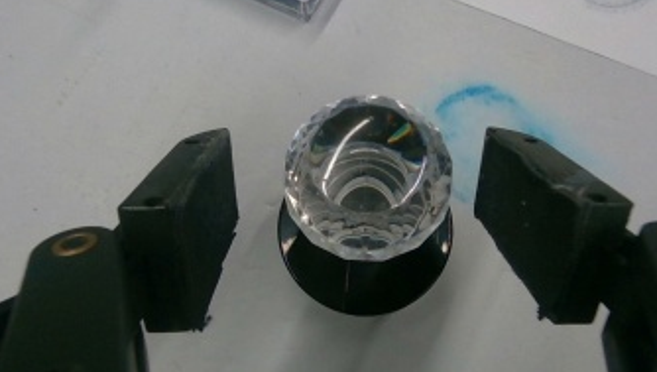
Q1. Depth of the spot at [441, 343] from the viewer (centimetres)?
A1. About 13.9 centimetres

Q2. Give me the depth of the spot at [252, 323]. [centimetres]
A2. About 14.3 centimetres

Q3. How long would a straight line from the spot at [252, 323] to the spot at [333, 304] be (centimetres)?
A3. About 3.4 centimetres

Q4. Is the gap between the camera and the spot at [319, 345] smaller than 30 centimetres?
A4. Yes

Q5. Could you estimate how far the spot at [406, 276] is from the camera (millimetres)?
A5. About 127 millimetres

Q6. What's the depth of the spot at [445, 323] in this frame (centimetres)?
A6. About 14.1 centimetres

